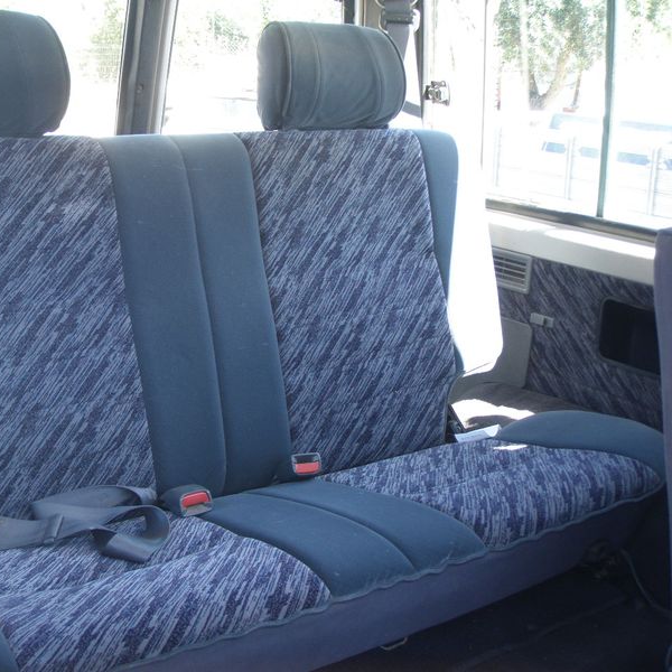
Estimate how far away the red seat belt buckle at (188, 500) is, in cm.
134.6
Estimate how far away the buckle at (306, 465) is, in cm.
148.7
